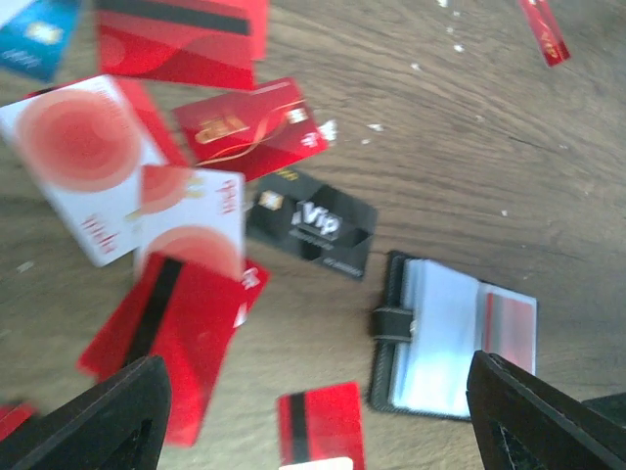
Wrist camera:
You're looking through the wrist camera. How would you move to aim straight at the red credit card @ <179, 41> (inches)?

left 3.2 inches; up 3.2 inches

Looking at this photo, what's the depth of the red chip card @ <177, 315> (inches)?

7.7 inches

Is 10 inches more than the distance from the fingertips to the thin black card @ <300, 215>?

yes

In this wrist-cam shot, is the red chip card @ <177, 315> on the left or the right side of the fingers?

left

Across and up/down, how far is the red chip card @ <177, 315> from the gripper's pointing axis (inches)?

left 2.8 inches; down 1.8 inches

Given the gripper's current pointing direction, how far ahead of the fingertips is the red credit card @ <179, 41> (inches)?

6.9 inches

